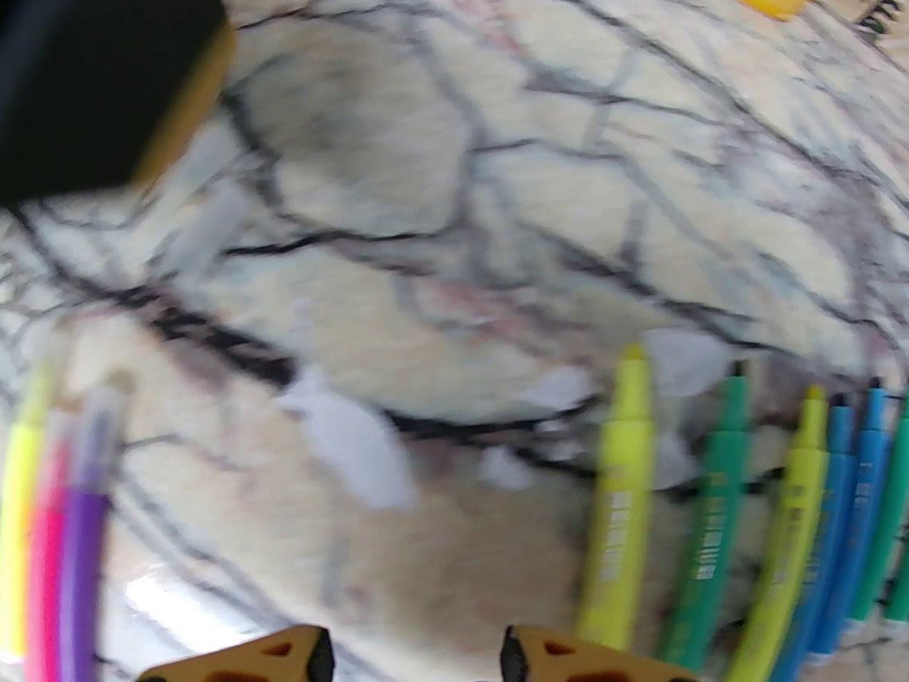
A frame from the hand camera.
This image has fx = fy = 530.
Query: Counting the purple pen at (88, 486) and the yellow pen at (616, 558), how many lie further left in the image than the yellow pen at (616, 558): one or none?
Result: one
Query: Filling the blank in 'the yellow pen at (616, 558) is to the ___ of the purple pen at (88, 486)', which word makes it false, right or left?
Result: left
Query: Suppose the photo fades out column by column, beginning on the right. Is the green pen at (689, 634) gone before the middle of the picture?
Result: yes
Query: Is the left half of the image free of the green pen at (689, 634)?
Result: yes
